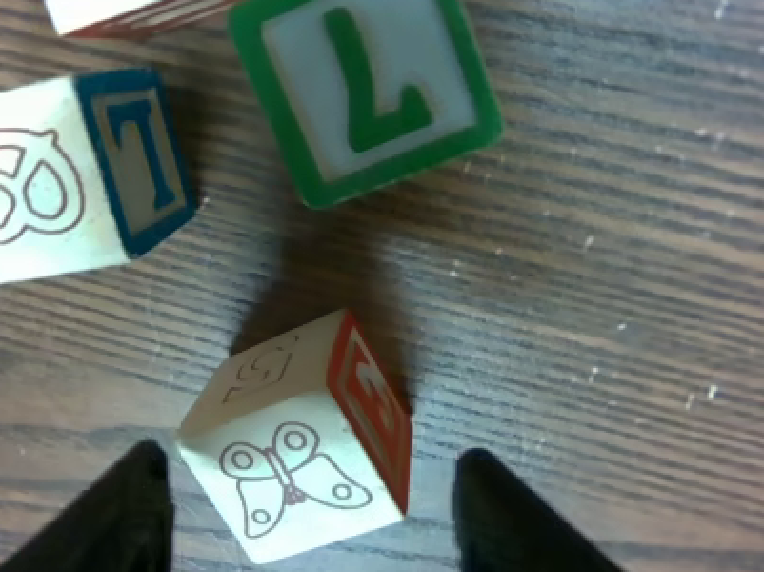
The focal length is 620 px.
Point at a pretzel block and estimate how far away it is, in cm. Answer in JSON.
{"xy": [27, 187], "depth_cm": 9.4}
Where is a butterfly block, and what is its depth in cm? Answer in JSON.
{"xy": [294, 454], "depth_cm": 10.0}
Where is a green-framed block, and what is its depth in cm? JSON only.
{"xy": [362, 65], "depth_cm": 8.0}
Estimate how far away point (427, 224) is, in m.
0.116
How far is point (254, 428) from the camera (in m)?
0.100
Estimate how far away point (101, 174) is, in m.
0.092
